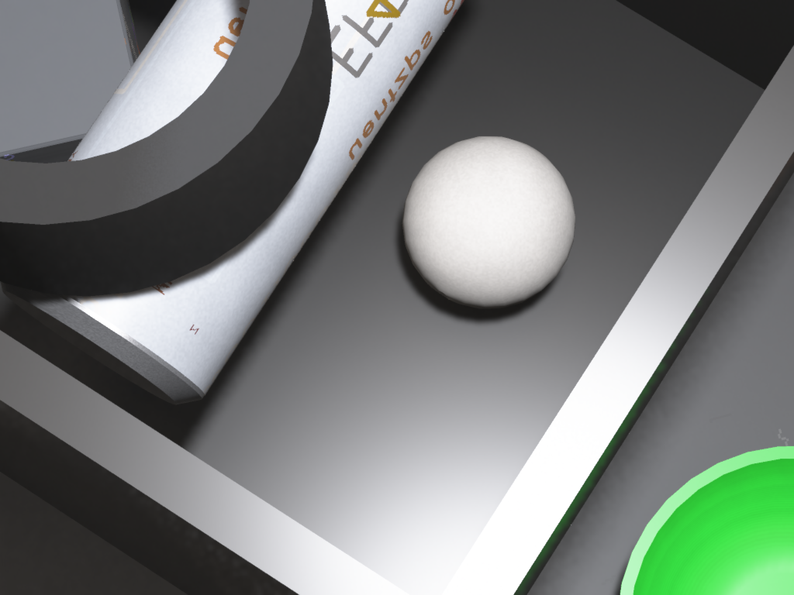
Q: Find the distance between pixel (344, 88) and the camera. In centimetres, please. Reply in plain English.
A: Its depth is about 49.9 cm.
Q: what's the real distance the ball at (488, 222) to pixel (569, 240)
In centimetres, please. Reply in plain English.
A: About 2.5 cm apart.
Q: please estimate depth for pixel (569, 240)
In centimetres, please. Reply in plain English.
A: The camera is 57.3 cm from pixel (569, 240).
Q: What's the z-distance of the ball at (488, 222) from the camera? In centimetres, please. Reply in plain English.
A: That's 55.9 cm.
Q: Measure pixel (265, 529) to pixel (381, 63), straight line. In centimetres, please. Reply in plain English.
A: Estimated: 16.4 cm.
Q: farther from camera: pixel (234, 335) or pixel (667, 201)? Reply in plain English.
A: Pixel (667, 201), I'd say.
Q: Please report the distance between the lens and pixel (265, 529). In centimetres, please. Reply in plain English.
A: The depth is 36.6 cm.
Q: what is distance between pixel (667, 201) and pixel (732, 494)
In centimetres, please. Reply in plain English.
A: approx 8.1 cm
